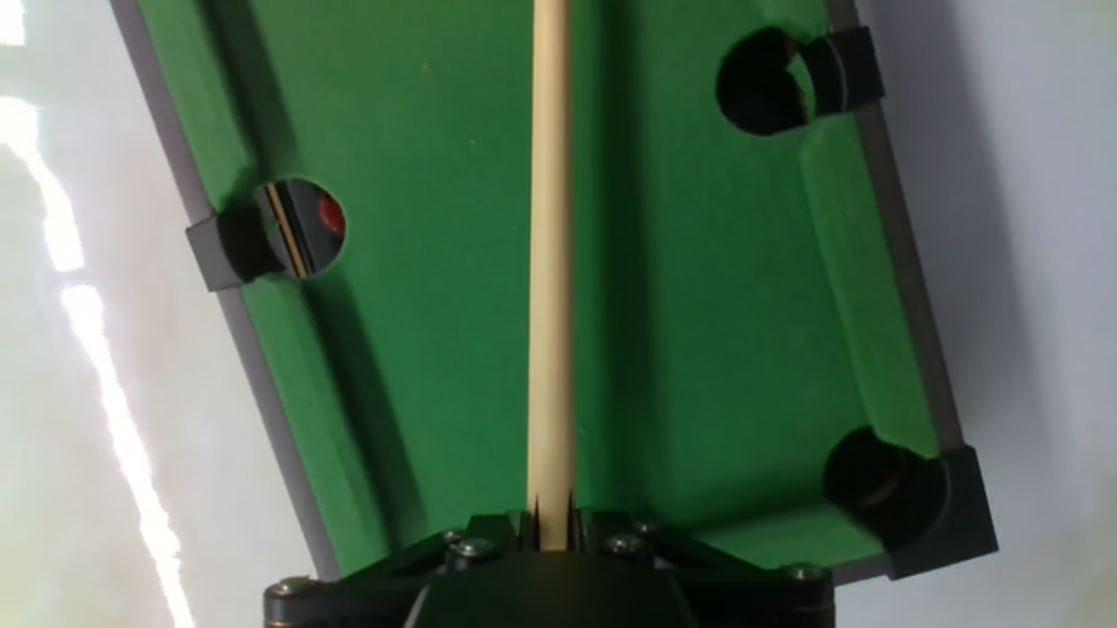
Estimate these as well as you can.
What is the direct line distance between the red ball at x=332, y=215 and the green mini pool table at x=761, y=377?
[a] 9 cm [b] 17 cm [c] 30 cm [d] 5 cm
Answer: [b]
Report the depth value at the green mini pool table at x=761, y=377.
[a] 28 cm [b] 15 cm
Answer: [a]
